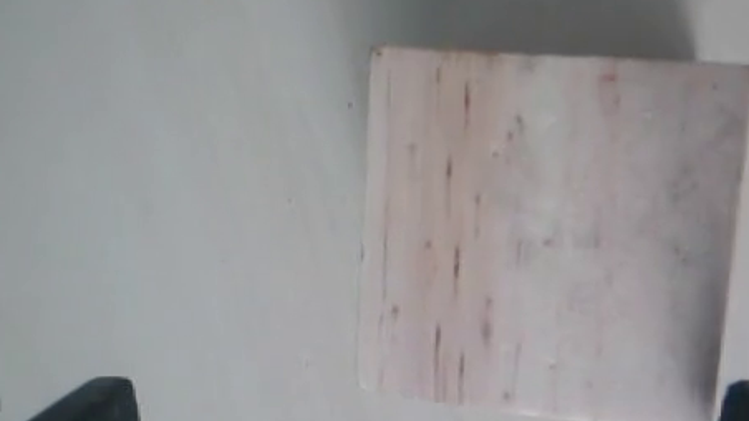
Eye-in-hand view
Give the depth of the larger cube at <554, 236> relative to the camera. 132 mm
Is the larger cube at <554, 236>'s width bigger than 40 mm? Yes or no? yes
